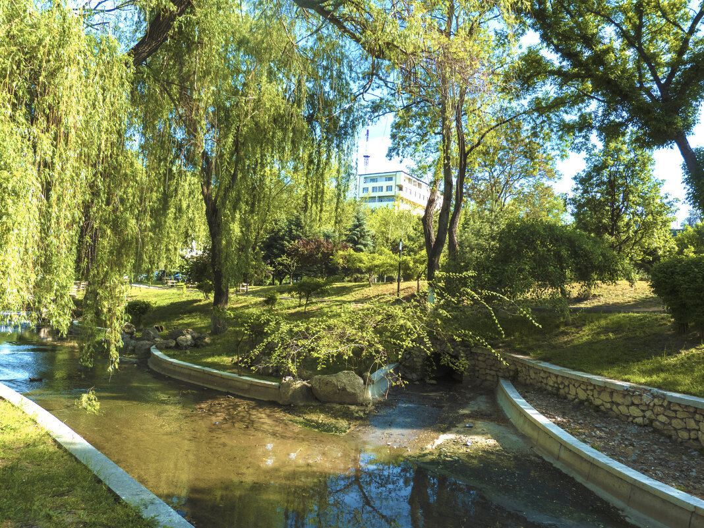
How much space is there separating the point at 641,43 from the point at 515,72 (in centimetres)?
349

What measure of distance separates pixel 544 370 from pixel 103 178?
9411 mm

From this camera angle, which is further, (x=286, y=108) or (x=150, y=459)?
(x=286, y=108)

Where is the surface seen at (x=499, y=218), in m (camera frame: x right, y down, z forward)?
(7.99, -2.47, 23.97)

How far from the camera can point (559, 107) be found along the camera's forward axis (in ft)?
50.3

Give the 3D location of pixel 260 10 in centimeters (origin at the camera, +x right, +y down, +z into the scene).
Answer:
(-162, -451, 786)

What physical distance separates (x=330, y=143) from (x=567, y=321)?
8.15 m

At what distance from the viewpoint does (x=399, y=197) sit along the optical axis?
174ft

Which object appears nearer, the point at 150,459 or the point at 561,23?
the point at 150,459

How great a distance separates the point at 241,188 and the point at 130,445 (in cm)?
647

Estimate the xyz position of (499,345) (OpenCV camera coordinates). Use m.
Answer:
(4.18, 2.29, 12.47)

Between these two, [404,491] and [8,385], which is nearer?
[404,491]

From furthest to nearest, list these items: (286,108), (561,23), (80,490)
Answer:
(561,23) → (286,108) → (80,490)

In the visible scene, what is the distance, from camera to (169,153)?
22.8 feet

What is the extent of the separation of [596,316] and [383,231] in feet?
84.1

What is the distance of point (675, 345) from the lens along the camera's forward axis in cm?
902

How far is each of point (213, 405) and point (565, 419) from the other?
279 inches

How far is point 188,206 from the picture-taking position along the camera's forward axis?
43.0 ft

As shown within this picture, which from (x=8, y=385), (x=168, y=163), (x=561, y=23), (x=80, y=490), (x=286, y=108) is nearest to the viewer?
(x=80, y=490)

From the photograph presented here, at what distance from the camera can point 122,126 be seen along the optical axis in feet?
17.5

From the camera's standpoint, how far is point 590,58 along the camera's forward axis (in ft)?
43.3

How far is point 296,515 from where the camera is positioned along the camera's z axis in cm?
505

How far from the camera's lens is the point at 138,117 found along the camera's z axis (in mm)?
6070
